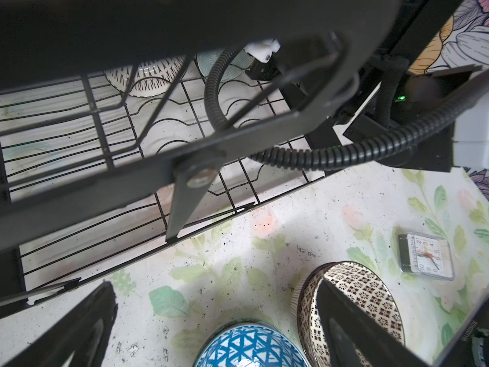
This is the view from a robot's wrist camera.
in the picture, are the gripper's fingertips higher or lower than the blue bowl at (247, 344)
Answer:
In the picture, the gripper's fingertips appear higher than the blue bowl at (247, 344).
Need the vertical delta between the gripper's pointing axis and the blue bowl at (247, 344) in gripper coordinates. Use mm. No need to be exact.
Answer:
In the end effector frame, the vertical misalignment between the approach axis and the blue bowl at (247, 344) is 127mm down.
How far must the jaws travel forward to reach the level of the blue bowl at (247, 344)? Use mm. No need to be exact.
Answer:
The axial distance from the jaws to the blue bowl at (247, 344) is 43mm.
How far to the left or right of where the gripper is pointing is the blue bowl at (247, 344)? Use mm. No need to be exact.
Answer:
With respect to the gripper tips, the lateral displacement of the blue bowl at (247, 344) is 30mm to the right.
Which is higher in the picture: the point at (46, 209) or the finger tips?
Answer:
The point at (46, 209) is higher in the picture.
